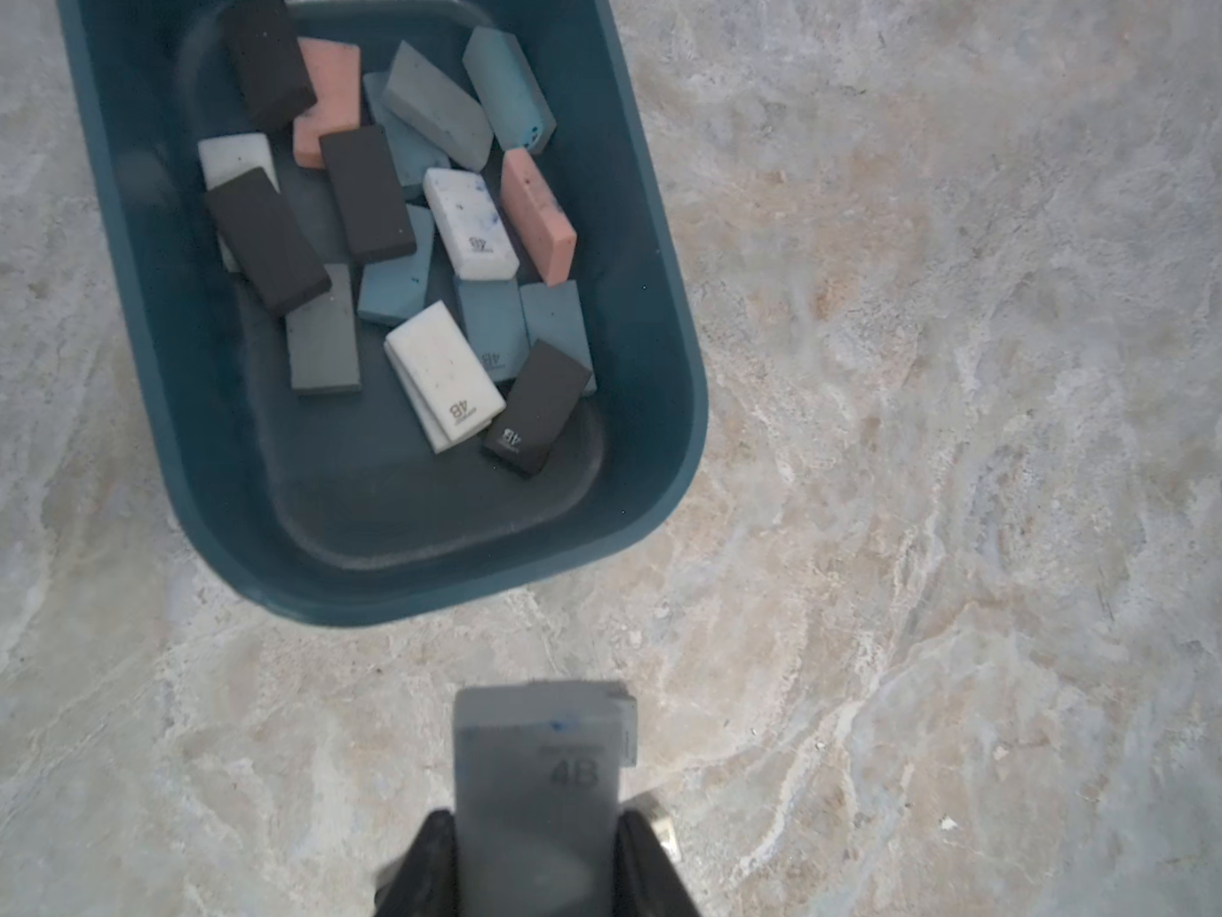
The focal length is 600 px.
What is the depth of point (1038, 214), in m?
0.328
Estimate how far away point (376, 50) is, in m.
0.246
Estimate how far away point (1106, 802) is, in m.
0.298
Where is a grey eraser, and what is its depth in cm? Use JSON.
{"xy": [542, 738], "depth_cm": 8.5}
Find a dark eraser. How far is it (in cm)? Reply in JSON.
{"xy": [281, 265], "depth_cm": 21.1}
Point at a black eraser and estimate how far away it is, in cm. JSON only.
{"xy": [524, 431], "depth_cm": 23.2}
